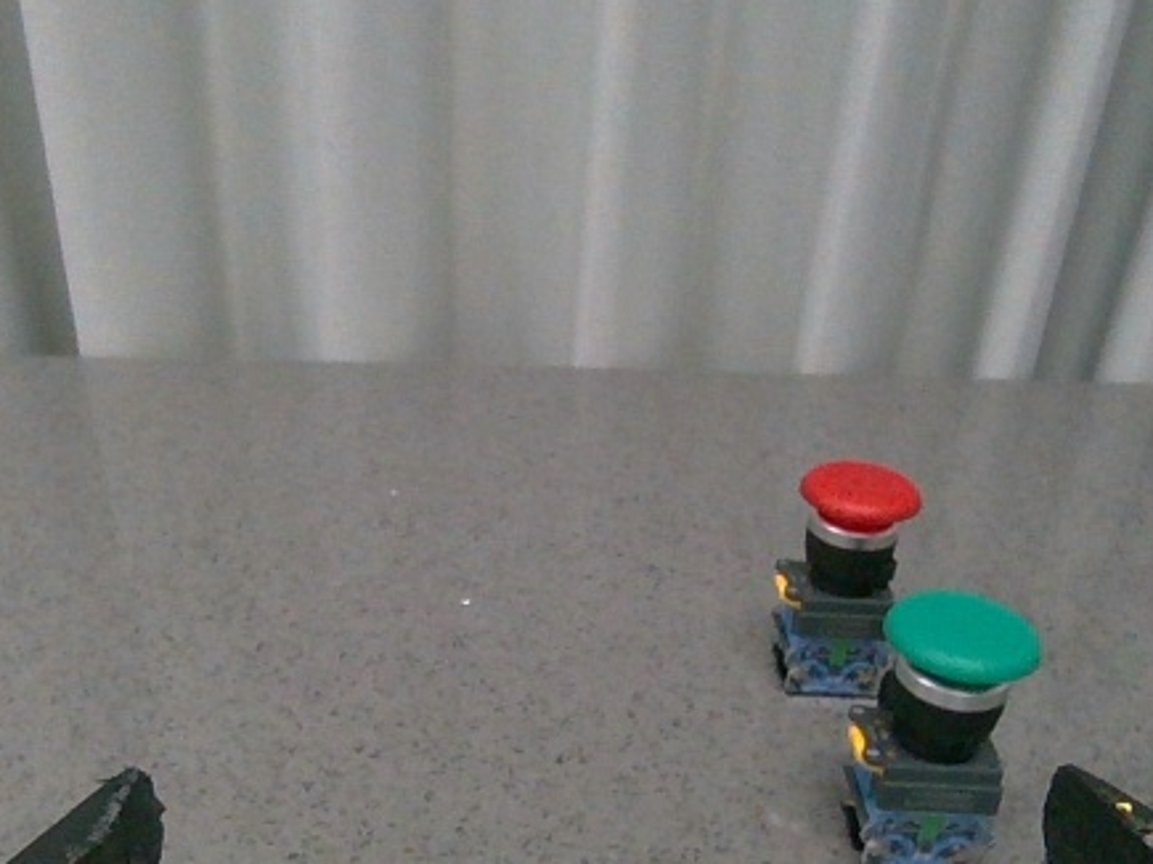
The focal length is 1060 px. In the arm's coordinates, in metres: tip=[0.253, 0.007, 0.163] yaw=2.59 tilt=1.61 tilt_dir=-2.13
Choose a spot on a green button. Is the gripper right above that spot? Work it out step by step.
Green button: at (963, 640)
Spot straight below the gripper: below the picture
Offset right in the picture ≈ 0.112 m
Offset up in the picture ≈ 0.144 m
Picture right, in the arm's axes = (cos(yaw), sin(yaw)) = (cos(2.59), sin(2.59)) = (-0.852, 0.524)
Picture up, in the arm's axes = (-sin(yaw), cos(yaw)) = (-0.524, -0.852)
Move = offset right × picture right + offset up × picture up = 0.112 × (-0.852, 0.524) + 0.144 × (-0.524, -0.852) = (-0.171, -0.064) m
Target = tip + move = (0.253, 0.007) + (-0.171, -0.064) = (0.082, -0.057) m
Distance to move = √((-0.171)² + (-0.064)²) = 0.183 m
Lined up (within 0.02 m)? 0.183 ≥ 0.02, so no
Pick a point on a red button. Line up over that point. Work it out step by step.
Red button: at (865, 496)
Spot straight below the gripper: below the picture
Offset right in the picture ≈ 0.113 m
Offset up in the picture ≈ 0.226 m
Picture right, in the arm's axes = (cos(yaw), sin(yaw)) = (cos(2.59), sin(2.59)) = (-0.852, 0.524)
Picture up, in the arm's axes = (-sin(yaw), cos(yaw)) = (-0.524, -0.852)
Move = offset right × picture right + offset up × picture up = 0.113 × (-0.852, 0.524) + 0.226 × (-0.524, -0.852) = (-0.215, -0.133) m
Target = tip + move = (0.253, 0.007) + (-0.215, -0.133) = (0.038, -0.126) m
Distance to move = √((-0.215)² + (-0.133)²) = 0.253 m
Lined up already (within 0.02 m)? 0.253 ≥ 0.02, so no
